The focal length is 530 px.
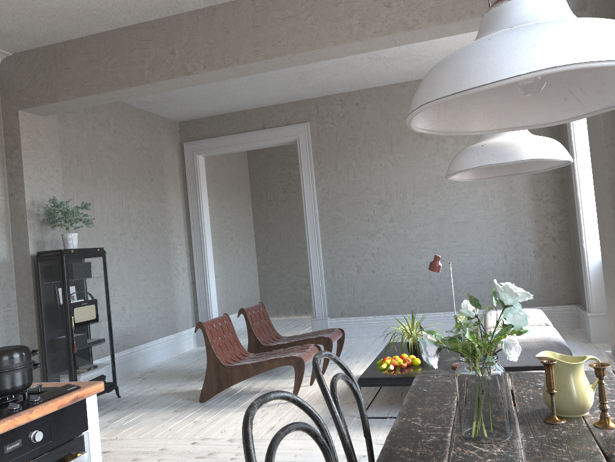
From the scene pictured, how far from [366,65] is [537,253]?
120 inches

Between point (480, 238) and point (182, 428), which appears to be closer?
point (182, 428)

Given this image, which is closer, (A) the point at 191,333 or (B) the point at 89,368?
(B) the point at 89,368

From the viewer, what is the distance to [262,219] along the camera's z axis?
1002cm

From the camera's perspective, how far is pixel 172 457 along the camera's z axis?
346 cm

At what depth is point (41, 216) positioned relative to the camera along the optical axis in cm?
499

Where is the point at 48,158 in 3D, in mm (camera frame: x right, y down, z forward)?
(-2729, -700, 5146)

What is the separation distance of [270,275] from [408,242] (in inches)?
149

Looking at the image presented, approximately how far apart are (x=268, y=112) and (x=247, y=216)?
2.86 m

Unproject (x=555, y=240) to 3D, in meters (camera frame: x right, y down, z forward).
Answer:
(2.72, 0.12, 6.43)

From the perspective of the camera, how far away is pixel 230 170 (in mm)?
9370

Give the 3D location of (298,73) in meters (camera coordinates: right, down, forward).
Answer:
(-0.37, -1.83, 6.19)

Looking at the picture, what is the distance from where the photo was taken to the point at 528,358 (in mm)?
3668

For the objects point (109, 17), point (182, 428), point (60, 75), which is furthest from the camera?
point (60, 75)

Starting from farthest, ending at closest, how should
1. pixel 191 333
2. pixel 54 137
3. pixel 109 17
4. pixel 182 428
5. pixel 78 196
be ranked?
pixel 191 333 > pixel 78 196 > pixel 54 137 > pixel 109 17 > pixel 182 428

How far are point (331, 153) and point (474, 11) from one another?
363 cm

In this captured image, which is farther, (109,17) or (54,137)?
(54,137)

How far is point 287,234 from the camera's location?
9.89 m

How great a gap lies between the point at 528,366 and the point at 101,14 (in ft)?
13.9

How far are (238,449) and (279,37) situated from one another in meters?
3.02

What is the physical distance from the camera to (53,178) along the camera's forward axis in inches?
204

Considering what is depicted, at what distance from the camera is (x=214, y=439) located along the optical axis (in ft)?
12.2

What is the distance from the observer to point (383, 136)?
7013 mm
